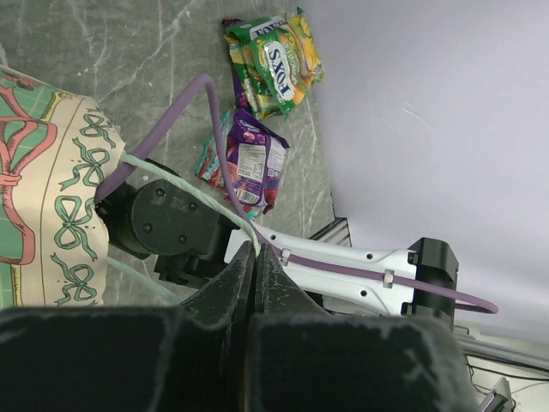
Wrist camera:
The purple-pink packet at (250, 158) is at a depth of 53 cm.
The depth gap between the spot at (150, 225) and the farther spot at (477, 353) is 52 cm.
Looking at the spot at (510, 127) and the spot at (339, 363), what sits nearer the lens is the spot at (339, 363).
